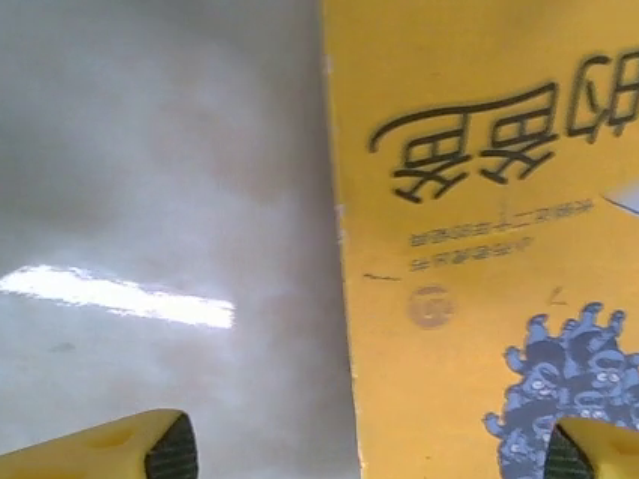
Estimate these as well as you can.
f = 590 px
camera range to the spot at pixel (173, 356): 144 millimetres.
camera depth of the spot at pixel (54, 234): 119 millimetres.
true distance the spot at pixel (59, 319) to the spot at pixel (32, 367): 12 millimetres.
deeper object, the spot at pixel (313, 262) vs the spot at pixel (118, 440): The spot at pixel (313, 262).
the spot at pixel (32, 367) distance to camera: 128 millimetres.
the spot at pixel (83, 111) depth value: 112 millimetres.
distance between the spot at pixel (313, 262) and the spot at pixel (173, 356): 41 millimetres.
